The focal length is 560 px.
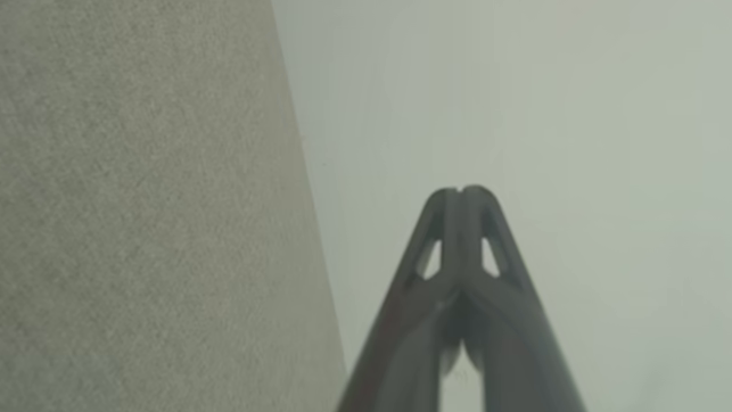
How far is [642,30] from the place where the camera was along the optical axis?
0.543m

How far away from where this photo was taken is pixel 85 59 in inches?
8.50

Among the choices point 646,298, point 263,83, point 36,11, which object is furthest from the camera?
point 646,298

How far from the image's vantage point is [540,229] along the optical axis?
28.62 inches

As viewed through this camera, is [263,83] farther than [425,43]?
No

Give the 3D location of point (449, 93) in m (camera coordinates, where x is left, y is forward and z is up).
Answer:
(-0.093, 0.633, 0.129)

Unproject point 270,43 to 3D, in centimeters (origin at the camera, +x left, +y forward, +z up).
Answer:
(6.3, 37.8, 10.7)

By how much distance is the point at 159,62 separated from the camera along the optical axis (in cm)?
25.7

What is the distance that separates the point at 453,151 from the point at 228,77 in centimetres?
40.3

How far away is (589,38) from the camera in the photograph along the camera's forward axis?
56.0cm

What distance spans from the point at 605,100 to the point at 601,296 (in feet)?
1.041

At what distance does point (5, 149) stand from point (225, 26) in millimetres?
155

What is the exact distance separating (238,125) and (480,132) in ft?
1.265

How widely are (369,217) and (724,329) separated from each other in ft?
1.816

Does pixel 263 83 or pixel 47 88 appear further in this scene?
pixel 263 83

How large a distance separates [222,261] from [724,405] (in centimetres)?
91.1

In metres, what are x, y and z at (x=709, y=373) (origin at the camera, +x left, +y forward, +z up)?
(-0.543, 0.820, -0.274)

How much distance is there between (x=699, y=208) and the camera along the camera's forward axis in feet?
2.160

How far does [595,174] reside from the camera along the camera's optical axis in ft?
2.167

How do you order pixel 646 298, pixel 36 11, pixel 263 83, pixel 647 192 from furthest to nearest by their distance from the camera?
1. pixel 646 298
2. pixel 647 192
3. pixel 263 83
4. pixel 36 11

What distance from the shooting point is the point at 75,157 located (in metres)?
0.214

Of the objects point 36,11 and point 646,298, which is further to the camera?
point 646,298

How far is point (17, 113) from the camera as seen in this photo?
19.0 centimetres
